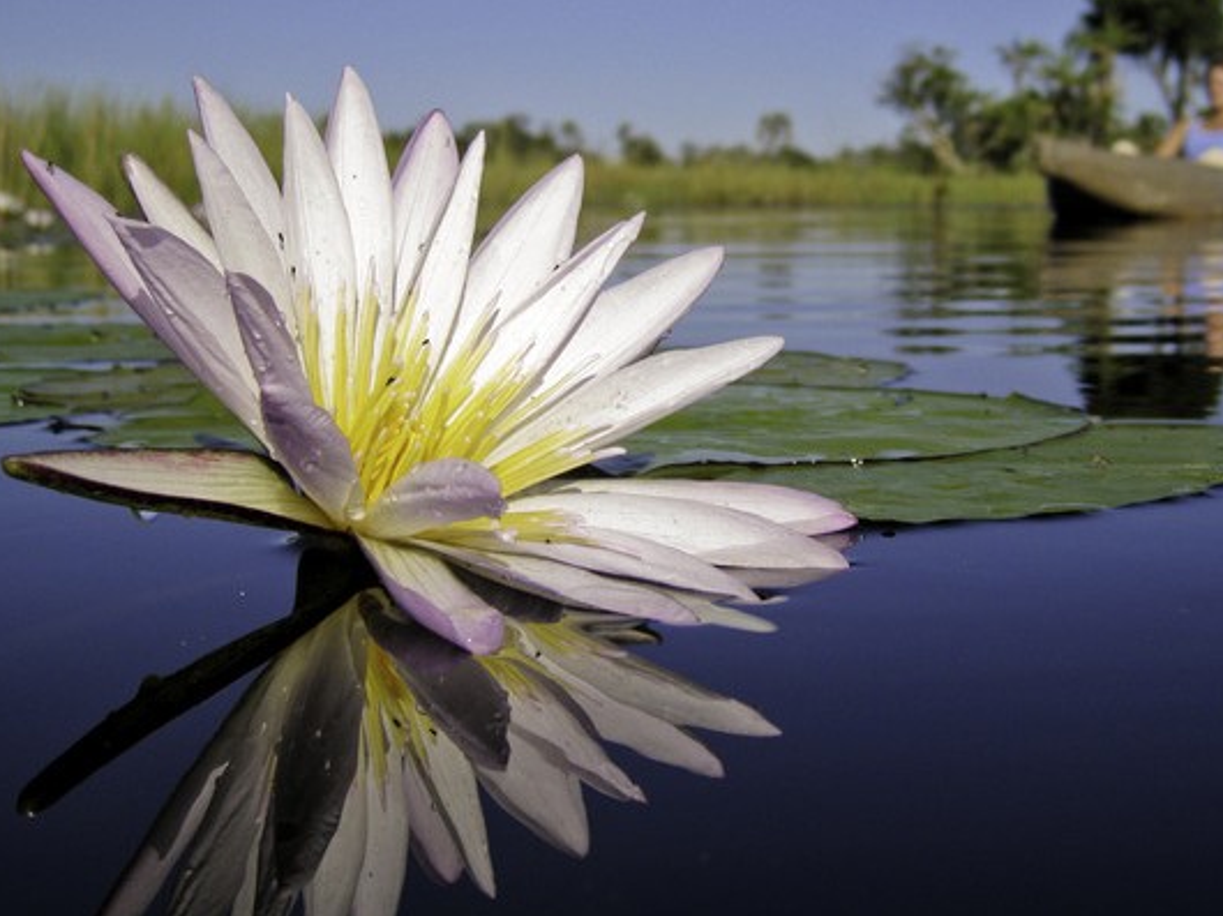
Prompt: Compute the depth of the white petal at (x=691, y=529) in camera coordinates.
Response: around 37.5 cm

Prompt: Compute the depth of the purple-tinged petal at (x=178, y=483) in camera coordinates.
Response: around 35.7 cm

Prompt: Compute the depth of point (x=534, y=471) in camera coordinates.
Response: around 38.8 cm

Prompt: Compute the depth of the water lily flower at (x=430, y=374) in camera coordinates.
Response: around 37.8 cm

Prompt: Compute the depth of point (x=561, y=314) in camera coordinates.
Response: around 39.6 cm

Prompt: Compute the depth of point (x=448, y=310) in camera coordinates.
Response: around 39.0 cm

